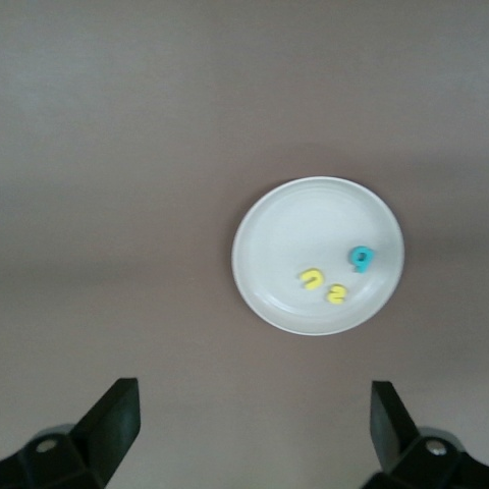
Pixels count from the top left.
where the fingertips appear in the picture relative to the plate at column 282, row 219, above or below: below
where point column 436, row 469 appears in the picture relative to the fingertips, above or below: below
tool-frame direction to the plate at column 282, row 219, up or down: up
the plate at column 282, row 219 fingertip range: 31.3 centimetres
